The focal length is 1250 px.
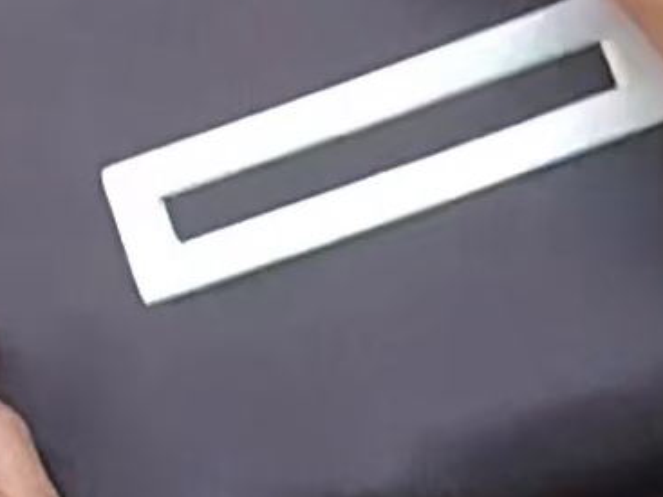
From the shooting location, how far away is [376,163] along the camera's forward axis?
36.2 centimetres

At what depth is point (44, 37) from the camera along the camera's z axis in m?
0.370

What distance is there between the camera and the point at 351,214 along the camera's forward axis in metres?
0.362

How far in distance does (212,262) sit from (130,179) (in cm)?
3.3

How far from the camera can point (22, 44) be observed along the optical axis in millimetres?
370

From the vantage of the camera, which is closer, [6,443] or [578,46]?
[6,443]

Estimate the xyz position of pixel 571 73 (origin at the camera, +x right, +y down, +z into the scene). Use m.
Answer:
(0.068, -0.050, 0.359)

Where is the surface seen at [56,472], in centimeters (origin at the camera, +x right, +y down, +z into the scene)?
(-7.5, 6.1, 33.9)

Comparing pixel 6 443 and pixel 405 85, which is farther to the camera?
pixel 405 85

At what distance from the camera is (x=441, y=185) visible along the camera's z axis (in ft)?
1.184

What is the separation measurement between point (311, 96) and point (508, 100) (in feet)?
0.185

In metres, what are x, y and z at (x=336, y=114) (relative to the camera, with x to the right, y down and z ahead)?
(0.002, -0.039, 0.363)

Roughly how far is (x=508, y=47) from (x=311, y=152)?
0.207 feet

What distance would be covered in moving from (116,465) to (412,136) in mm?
125

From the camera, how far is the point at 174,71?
0.369 metres

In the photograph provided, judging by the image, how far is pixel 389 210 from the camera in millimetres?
362

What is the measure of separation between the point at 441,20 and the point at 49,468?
16.7cm

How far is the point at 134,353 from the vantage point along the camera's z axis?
0.356 meters

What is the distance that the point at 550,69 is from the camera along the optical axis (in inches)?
14.16

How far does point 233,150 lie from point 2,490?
115 mm
